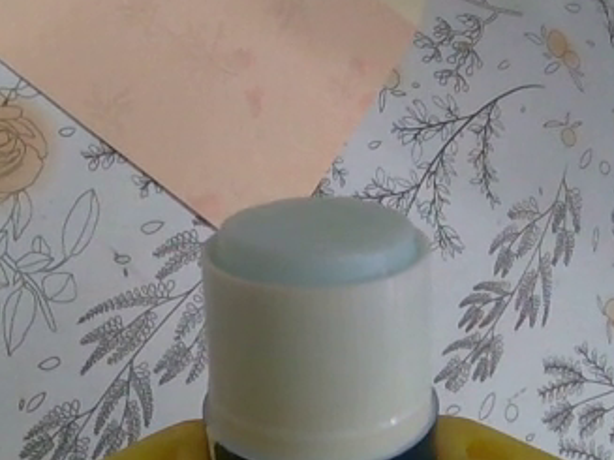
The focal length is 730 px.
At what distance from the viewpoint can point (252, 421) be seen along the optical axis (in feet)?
0.218

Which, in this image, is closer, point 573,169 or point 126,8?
point 126,8

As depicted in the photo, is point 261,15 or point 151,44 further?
point 261,15

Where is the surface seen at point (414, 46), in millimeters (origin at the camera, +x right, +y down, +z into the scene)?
(41, -70, 277)

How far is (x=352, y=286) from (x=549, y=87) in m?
0.272

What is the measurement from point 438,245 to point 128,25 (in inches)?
5.11

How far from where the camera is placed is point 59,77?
212 millimetres

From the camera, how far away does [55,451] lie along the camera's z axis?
19.5 centimetres

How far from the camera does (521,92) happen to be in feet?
0.977

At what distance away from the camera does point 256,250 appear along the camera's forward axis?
0.063 m

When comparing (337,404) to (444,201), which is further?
(444,201)

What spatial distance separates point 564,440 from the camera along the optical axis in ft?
0.897

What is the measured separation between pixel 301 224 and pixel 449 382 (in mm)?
200

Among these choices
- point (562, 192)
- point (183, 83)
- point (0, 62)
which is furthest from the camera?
point (562, 192)

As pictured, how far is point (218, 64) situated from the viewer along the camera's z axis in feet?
0.770

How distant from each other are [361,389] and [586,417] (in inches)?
9.67

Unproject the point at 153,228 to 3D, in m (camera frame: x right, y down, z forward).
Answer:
(-0.046, -0.001, 0.218)

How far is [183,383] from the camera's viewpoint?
0.699 ft

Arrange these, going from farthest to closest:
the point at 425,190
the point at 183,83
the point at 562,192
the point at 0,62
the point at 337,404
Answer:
the point at 562,192
the point at 425,190
the point at 183,83
the point at 0,62
the point at 337,404

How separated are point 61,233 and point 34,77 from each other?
0.046 m

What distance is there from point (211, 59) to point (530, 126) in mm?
138

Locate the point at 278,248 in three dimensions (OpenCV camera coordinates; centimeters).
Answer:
(-0.2, 0.2, 6.3)

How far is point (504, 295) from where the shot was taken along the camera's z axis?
0.273 meters
